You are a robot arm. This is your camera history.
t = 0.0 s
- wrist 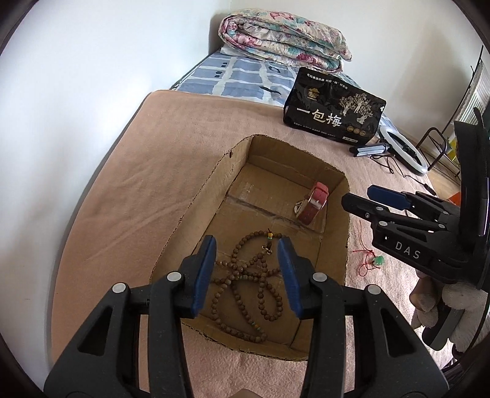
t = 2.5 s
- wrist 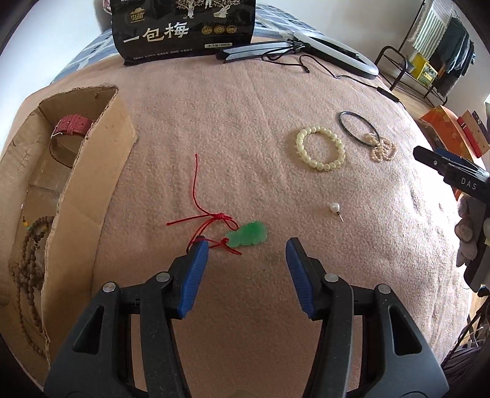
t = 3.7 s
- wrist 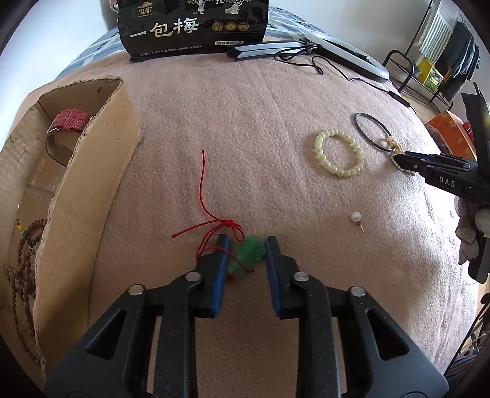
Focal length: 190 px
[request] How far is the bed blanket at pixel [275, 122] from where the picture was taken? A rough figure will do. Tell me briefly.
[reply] About 18 cm.
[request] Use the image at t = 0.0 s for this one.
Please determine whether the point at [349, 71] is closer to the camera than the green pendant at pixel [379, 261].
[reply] no
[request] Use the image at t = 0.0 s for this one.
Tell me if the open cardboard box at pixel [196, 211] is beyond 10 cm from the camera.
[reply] yes
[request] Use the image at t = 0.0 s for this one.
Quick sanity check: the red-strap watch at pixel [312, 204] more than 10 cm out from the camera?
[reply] yes
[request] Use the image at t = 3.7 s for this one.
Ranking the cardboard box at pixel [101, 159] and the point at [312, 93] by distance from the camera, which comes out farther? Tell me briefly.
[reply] Probably the point at [312, 93].
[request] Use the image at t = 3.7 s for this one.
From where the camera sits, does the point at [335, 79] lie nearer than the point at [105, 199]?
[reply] no
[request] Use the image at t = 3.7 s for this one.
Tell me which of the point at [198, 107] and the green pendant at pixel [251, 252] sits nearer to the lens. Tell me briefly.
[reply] The green pendant at pixel [251, 252] sits closer.
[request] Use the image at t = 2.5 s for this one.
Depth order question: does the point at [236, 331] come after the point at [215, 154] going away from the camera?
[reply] no
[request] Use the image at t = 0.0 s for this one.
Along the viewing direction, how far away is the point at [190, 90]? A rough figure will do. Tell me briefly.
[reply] The camera is 49 cm from the point at [190, 90].
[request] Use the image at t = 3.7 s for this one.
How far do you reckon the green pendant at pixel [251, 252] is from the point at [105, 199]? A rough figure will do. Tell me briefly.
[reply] Looks like 11 cm.
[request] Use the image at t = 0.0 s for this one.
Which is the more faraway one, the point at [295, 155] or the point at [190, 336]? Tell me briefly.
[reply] The farther one is the point at [295, 155].
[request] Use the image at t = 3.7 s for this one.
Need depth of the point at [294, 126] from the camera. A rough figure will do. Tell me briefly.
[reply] That's 18 cm.
